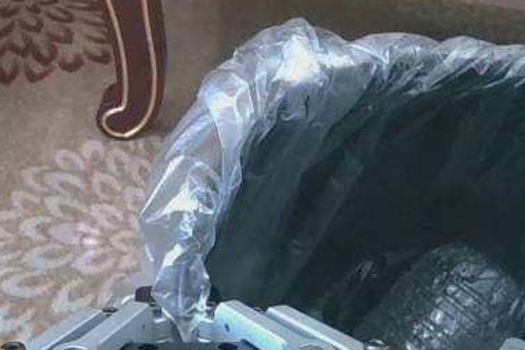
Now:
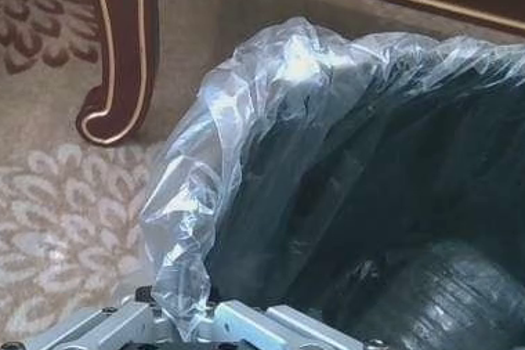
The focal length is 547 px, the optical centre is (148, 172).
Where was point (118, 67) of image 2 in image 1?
[129, 65]
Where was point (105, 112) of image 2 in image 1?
[122, 108]
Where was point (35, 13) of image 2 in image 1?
[48, 23]
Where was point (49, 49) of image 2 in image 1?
[64, 55]
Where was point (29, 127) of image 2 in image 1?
[54, 129]
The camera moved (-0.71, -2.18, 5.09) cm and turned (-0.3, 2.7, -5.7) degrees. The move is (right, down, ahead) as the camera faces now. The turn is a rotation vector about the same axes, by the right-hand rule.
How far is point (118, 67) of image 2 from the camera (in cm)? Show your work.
Same point in image 1: (129, 65)
Lens distortion: small
Corrected for the turn = (129, 65) rotated by (0.3, -2.7, 5.7) degrees = (114, 59)
Disparity in y = 59 - 67 = -8 px, too small to triangulate
Depth by eye ≈ 68.4 cm
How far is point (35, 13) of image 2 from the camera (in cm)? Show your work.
Same point in image 1: (48, 23)
Lens distortion: small
Corrected for the turn = (48, 23) rotated by (0.3, -2.7, 5.7) degrees = (37, 8)
Disparity in y = 8 - 13 = -5 px, too small to triangulate
Depth by eye ≈ 98.5 cm
